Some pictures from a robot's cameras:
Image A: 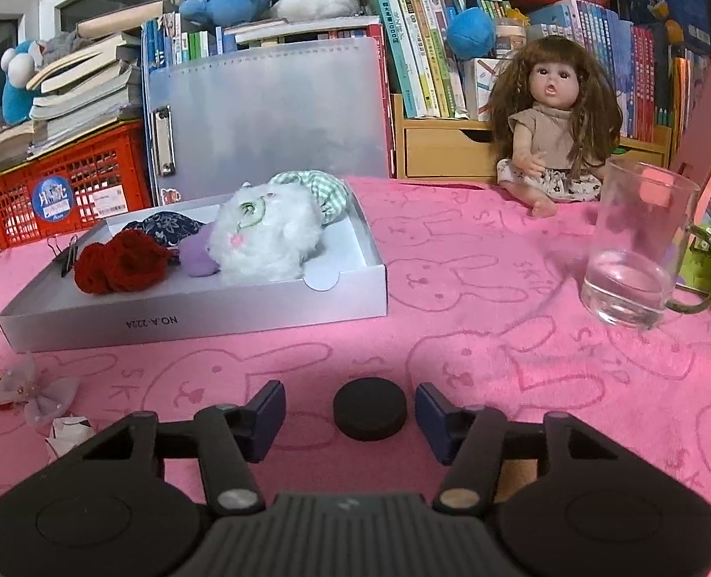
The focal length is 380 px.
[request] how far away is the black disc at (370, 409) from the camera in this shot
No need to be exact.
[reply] approx. 162 millimeters
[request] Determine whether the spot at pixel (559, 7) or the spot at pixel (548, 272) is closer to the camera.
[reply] the spot at pixel (548, 272)
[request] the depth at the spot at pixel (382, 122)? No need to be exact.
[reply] approx. 475 millimeters
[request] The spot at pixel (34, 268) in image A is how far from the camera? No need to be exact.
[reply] approx. 374 millimeters
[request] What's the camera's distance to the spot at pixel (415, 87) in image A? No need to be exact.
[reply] approx. 520 millimeters
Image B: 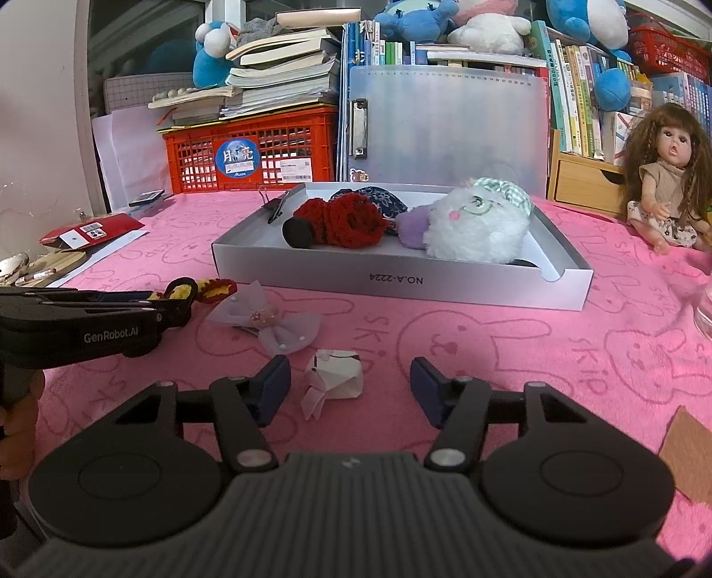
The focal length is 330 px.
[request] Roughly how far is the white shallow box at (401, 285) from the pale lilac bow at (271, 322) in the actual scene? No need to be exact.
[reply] approx. 92 millimeters
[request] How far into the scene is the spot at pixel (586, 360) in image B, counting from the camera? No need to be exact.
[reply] approx. 167 millimeters
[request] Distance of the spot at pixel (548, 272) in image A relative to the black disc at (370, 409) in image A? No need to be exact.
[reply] approx. 200 millimeters
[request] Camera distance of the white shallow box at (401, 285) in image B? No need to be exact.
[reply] approx. 232 millimeters
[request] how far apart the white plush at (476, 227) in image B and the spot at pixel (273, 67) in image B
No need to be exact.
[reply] approx. 458 millimeters
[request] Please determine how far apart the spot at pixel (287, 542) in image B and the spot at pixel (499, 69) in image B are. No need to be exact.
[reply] approx. 615 millimeters
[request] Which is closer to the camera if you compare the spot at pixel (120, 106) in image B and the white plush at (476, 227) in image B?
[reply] the white plush at (476, 227) in image B
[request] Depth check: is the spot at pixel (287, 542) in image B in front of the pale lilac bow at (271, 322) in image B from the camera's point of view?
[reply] yes
